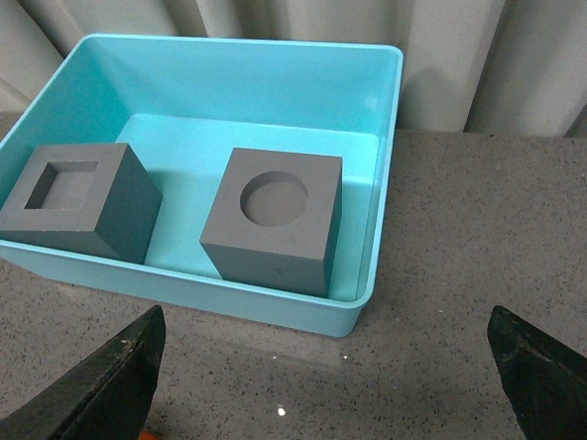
- Find the real distance, not the image one, between the point at (452, 346) and the point at (359, 352). Reply in plain English.
- Just about 2.8 inches.
- need distance the point at (582, 382) to the point at (501, 296)
Reply in plain English.
- Close to 10.8 inches.
- Say whether the point at (501, 296) is located less than 20 inches from the camera that shot this. Return a boolean.
- true
- What's the distance to the point at (123, 170) from the camera position? Reply in plain English.
- The depth is 13.0 inches.
- Distance of the point at (582, 382) from the lens? Reply in plain English.
- I'd say 2.9 inches.
- How far does the camera sit from the point at (359, 352)? Reply in plain English.
- I'd estimate 12.1 inches.
- Report the depth value at the point at (452, 346). Reply in plain English.
- The camera is 11.9 inches from the point at (452, 346).
